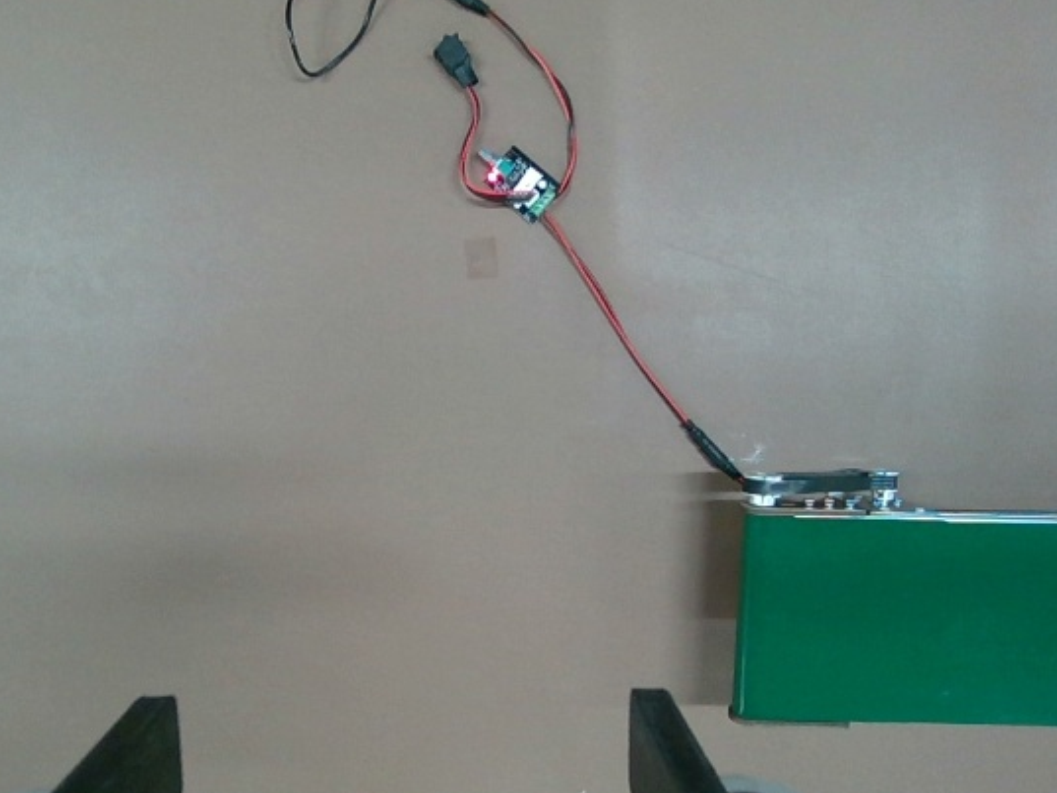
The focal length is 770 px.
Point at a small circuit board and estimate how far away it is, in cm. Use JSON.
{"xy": [514, 176], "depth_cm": 56.2}
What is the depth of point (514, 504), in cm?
59.7
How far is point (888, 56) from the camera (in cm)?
55.7
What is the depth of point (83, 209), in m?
0.576
